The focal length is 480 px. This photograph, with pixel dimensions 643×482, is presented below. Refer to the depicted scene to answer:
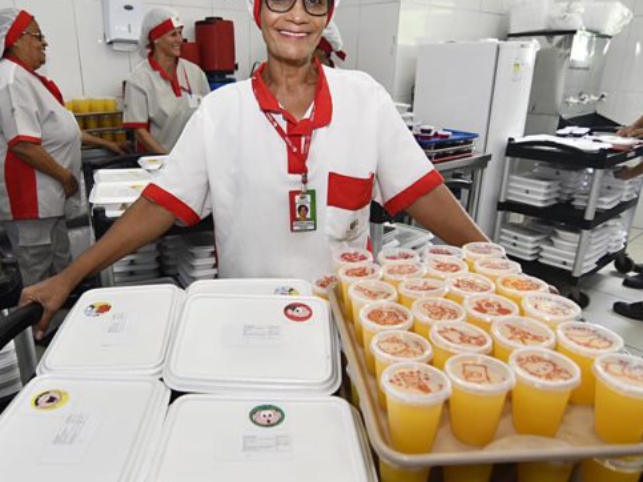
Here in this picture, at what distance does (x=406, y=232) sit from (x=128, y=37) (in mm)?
2734

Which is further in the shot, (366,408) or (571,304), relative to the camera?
(571,304)

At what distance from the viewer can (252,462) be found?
74 centimetres

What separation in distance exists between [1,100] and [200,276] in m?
1.53

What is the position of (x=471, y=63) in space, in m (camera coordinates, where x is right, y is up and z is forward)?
(1.15, 1.39, 3.87)

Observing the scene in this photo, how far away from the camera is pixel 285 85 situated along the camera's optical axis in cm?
148

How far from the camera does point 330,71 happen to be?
1.55 metres

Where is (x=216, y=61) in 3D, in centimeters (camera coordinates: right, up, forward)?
(-93, 158, 408)

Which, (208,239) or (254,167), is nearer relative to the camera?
(254,167)

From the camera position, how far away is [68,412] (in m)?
0.80

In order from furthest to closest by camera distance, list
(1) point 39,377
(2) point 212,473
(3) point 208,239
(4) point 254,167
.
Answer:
(3) point 208,239, (4) point 254,167, (1) point 39,377, (2) point 212,473

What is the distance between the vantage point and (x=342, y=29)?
4.78 metres

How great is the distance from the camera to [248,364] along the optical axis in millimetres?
950

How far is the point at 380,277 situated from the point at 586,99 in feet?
16.7

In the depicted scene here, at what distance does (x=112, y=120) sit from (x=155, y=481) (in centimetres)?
350

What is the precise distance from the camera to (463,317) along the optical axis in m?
0.97

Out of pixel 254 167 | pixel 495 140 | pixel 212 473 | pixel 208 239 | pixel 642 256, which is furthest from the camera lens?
pixel 642 256

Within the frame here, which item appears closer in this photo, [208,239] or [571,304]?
[571,304]

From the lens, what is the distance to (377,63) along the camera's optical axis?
4585 millimetres

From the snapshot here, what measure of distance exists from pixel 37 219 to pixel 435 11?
12.7 ft

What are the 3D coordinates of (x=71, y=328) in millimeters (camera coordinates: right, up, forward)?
(-577, -201, 1044)

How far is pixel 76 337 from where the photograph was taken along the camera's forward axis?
1016mm

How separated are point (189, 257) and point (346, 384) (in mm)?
1385
